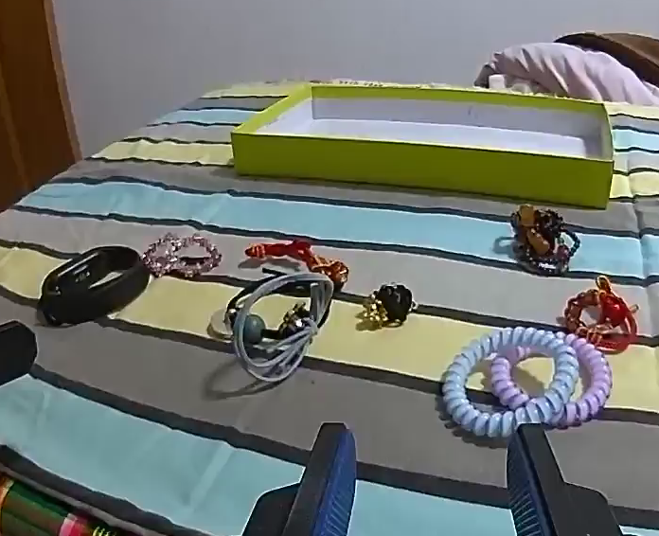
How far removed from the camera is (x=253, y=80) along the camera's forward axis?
4.791 ft

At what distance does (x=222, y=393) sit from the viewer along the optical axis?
0.240 m

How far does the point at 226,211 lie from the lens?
395mm

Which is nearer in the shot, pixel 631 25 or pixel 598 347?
pixel 598 347

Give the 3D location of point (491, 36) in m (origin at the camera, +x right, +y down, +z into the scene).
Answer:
(0.424, -0.641, 1.466)

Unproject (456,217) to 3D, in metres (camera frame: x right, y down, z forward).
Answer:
(0.078, -0.032, 0.355)

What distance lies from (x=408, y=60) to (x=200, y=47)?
1.797 ft

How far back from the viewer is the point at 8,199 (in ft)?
3.931

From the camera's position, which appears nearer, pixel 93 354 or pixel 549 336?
pixel 549 336

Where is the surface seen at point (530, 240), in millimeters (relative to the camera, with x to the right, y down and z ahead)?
(109, -16, 304)

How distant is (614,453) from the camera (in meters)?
0.186

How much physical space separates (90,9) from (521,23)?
1.149 m

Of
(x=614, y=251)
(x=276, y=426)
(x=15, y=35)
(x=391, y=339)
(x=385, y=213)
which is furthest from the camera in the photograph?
(x=15, y=35)

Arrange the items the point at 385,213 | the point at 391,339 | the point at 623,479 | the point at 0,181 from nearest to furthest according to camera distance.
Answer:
the point at 623,479, the point at 391,339, the point at 385,213, the point at 0,181

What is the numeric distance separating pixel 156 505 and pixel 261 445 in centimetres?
4.6

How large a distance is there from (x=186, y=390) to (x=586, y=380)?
16.8 cm

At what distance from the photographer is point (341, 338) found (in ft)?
0.869

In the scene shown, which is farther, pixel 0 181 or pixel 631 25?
pixel 631 25

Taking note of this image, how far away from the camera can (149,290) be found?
321 millimetres

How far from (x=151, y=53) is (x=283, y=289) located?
1.296m

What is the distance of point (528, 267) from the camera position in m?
0.301

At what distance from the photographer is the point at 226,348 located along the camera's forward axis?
268mm

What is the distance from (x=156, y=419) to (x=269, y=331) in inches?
2.62
